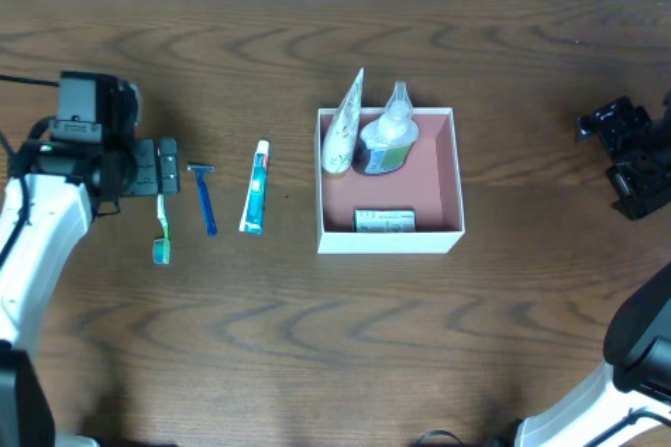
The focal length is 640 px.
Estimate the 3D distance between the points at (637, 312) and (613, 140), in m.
0.328
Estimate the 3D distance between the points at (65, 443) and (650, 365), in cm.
50.7
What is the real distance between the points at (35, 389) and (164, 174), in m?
0.368
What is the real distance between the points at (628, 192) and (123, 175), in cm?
58.9
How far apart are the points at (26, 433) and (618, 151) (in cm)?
70.3
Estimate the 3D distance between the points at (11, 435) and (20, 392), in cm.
3.0
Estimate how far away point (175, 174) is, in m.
0.769
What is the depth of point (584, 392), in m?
0.595
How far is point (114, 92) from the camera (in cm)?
65.9
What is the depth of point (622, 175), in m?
0.757
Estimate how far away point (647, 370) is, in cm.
49.9
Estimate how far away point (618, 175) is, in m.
0.764
